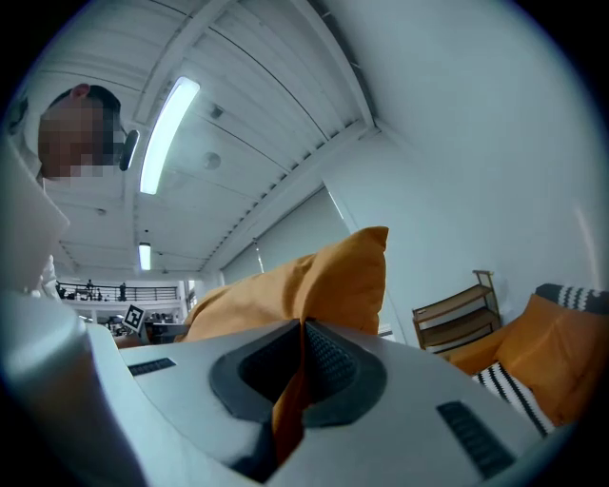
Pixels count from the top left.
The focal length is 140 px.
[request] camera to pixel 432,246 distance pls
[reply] about 1058 mm
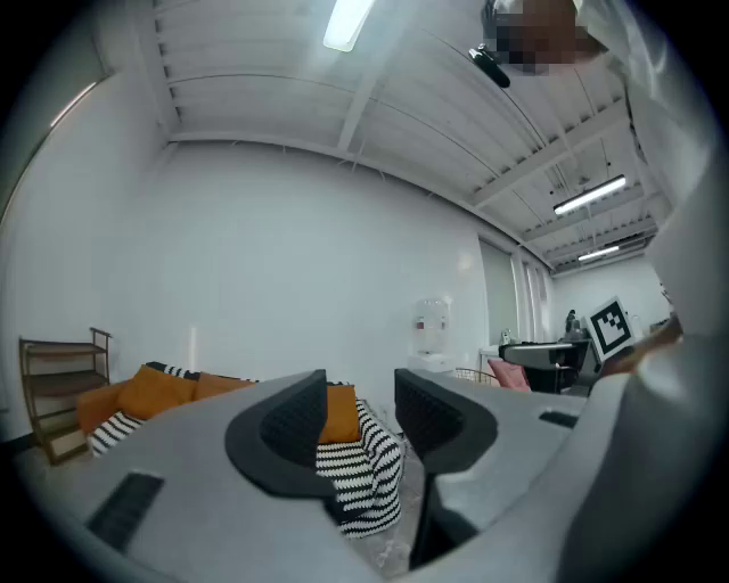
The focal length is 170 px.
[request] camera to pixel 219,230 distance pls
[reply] about 1120 mm
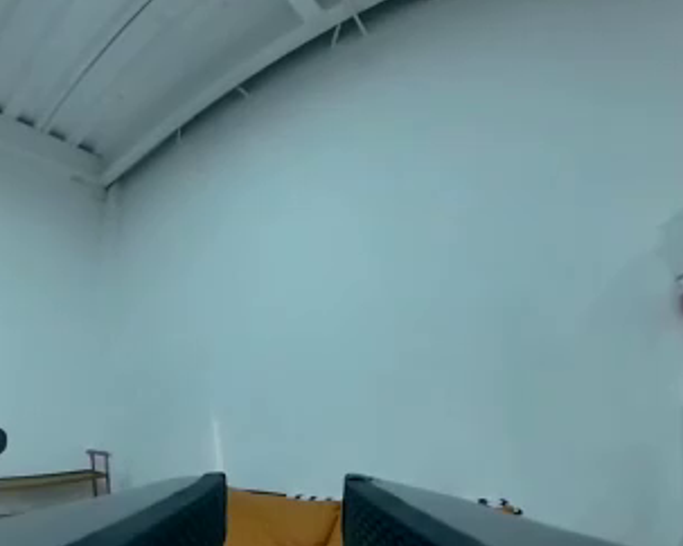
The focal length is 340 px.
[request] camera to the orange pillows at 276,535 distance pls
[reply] about 896 mm
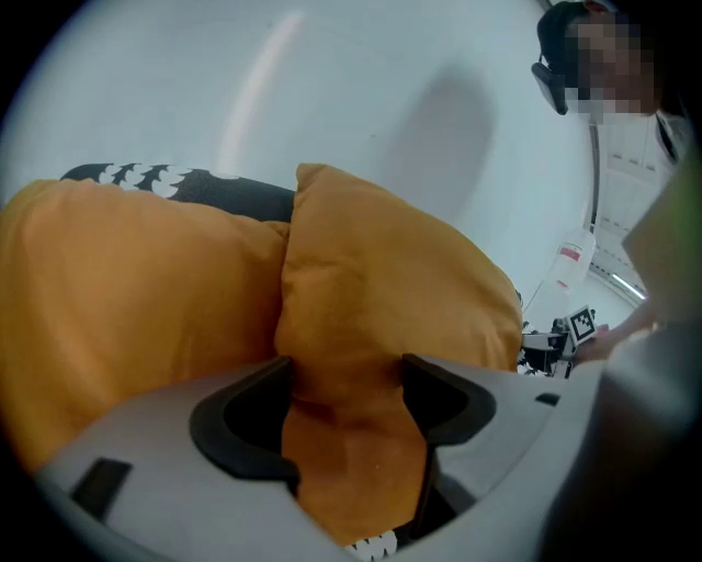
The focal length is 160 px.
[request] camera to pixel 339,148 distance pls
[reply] about 227 mm
